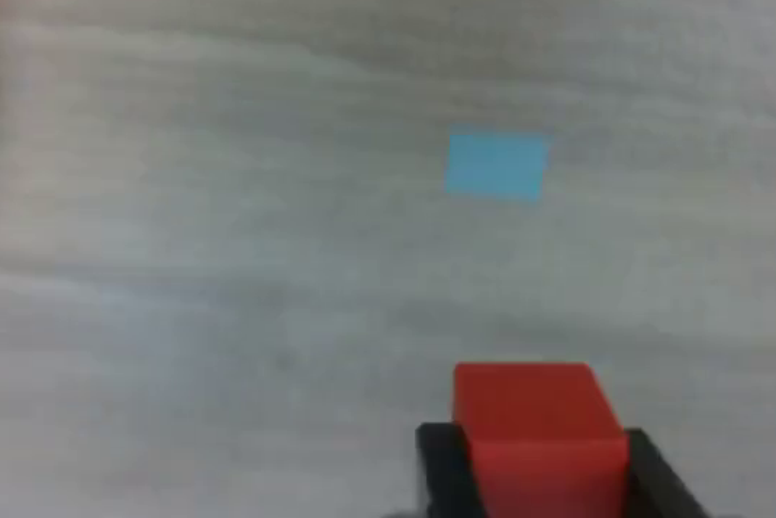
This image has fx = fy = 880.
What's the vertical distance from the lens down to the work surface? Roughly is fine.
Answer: The lens's height over the work surface is 23 centimeters.
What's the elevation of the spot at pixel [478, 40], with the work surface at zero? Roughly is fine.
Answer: Relative to the work surface, the height of the spot at pixel [478, 40] is 0 centimeters.
